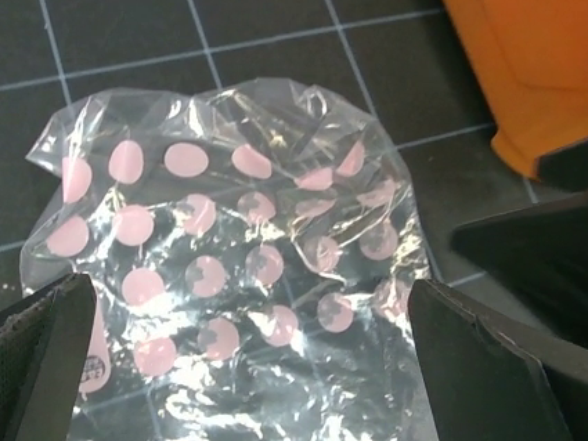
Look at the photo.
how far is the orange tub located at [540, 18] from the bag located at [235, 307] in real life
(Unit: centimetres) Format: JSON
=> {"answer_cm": 26.2}
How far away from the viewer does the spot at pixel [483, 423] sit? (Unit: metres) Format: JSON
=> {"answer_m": 0.105}
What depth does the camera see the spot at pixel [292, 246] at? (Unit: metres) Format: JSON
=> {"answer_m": 0.367}
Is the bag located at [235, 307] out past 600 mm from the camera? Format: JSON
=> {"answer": false}
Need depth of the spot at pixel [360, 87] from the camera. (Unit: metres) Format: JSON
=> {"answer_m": 0.420}
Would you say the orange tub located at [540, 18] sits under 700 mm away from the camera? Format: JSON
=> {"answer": true}
